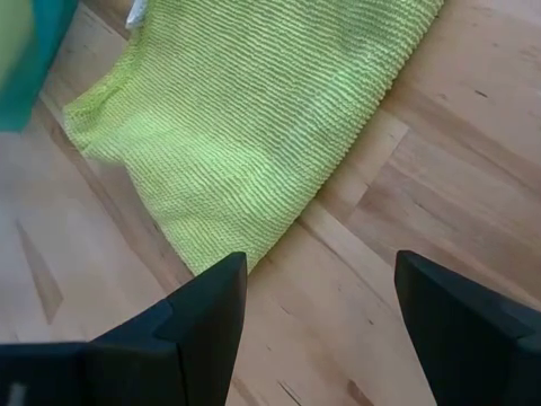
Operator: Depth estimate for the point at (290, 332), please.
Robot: 15.1 cm.
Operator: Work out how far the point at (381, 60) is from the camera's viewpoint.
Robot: 12.9 cm.
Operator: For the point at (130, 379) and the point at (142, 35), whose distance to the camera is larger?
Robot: The point at (142, 35).
